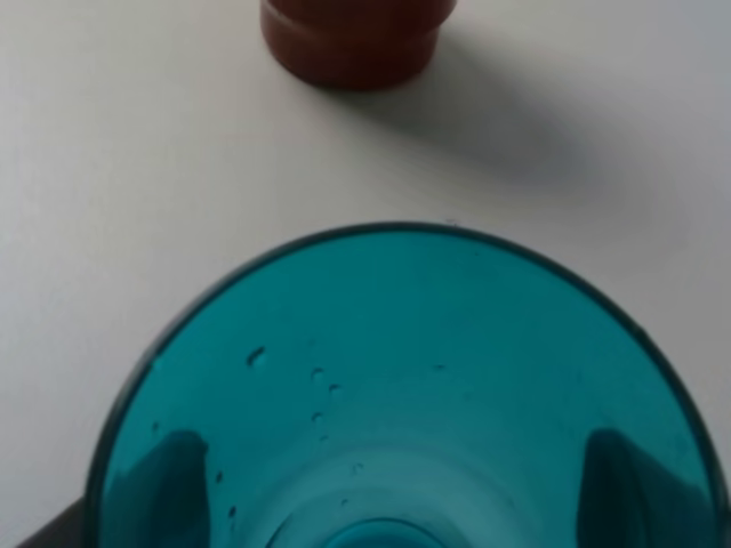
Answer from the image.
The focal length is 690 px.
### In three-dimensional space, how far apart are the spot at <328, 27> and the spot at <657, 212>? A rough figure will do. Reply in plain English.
About 13 centimetres.

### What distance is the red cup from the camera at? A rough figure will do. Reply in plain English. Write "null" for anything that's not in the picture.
It's roughly 24 centimetres from the lens.

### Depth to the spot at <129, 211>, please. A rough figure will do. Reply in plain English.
It's about 21 centimetres away.

